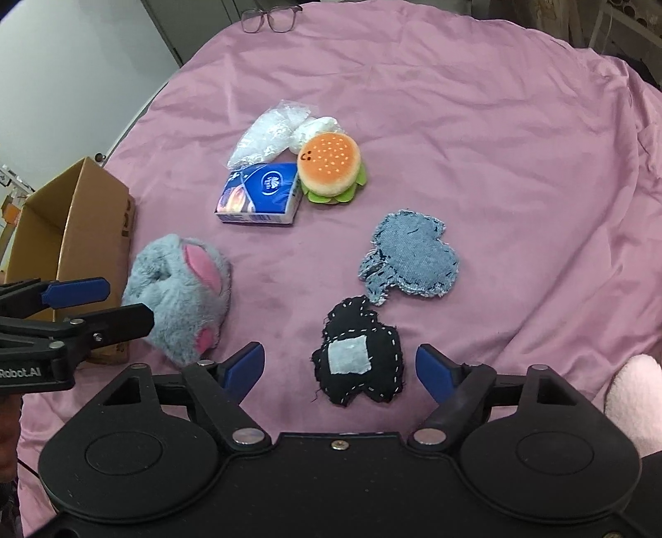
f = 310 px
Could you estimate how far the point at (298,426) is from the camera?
7.2 inches

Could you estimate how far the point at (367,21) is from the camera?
14.1 inches

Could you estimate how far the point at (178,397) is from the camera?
3.1 inches

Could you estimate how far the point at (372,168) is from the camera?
9.8 inches

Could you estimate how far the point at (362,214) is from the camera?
9.2 inches

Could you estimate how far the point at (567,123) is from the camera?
9.1 inches

